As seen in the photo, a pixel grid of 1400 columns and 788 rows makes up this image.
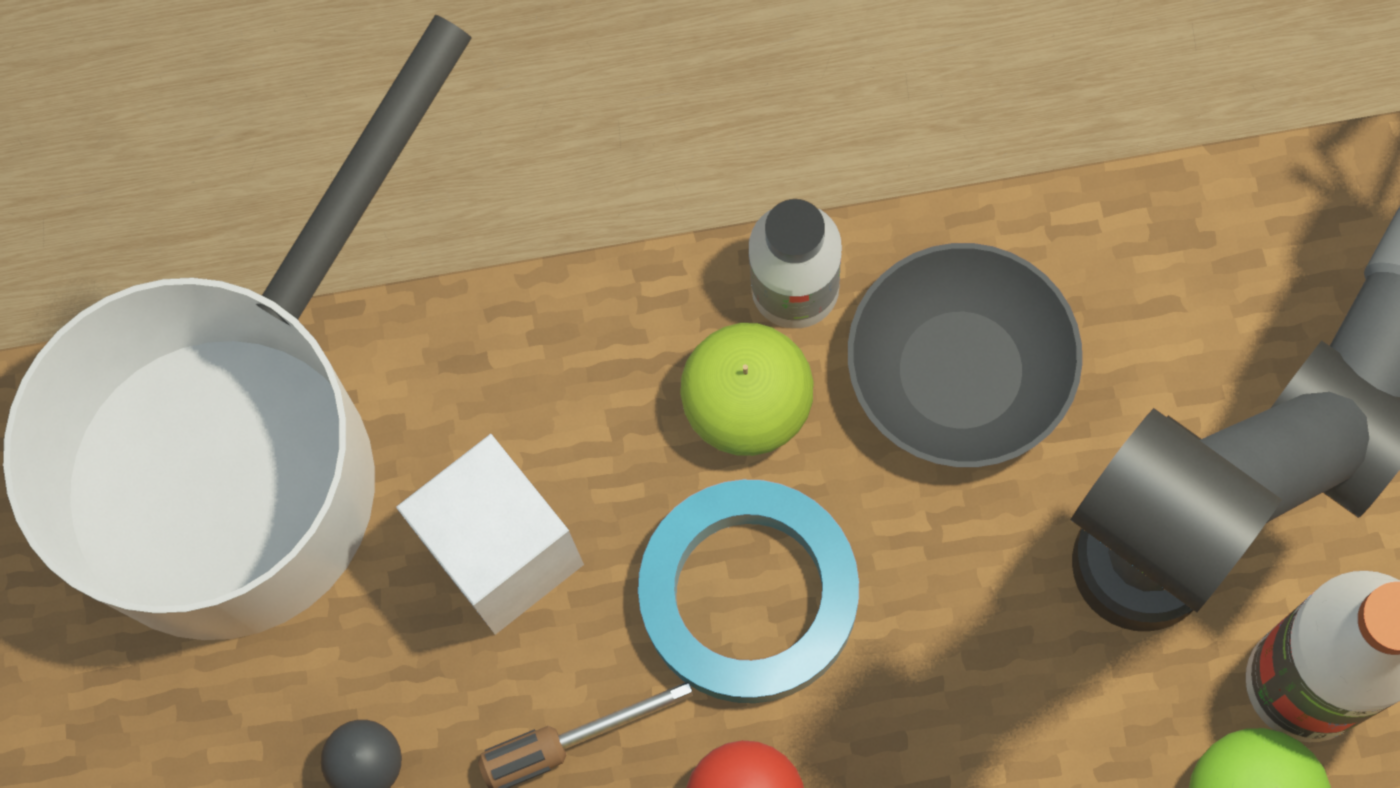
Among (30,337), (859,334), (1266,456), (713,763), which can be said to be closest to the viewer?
(1266,456)

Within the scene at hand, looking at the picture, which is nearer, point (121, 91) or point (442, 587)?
point (442, 587)

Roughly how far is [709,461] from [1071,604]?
202 mm

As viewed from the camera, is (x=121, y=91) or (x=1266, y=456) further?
(x=121, y=91)

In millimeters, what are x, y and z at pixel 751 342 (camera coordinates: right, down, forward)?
(26, -26, 1186)

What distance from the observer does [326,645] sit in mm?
1215

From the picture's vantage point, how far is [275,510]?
1.231 metres

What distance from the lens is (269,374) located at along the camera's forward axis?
1251 millimetres

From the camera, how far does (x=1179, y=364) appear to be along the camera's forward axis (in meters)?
1.236

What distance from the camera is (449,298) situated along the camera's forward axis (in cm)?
126.3

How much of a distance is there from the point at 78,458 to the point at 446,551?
237 millimetres

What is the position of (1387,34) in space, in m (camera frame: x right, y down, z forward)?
(0.597, -0.312, 2.026)

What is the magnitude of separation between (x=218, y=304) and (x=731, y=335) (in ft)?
0.865

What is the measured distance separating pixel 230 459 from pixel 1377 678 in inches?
23.37

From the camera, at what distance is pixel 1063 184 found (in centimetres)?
126.6

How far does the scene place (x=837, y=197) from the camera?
2006 millimetres

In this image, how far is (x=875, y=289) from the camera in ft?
3.998
